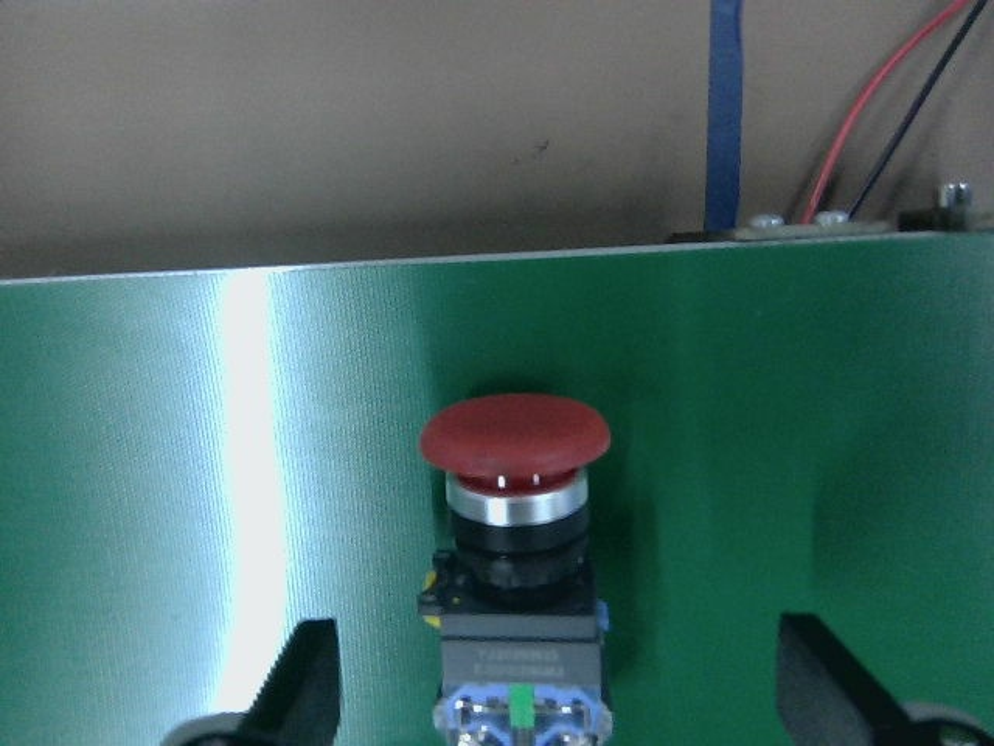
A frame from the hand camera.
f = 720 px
Q1. Determine the length of the red button. Use cm. No need to be exact. Say it as you would aloud.
A1. four centimetres

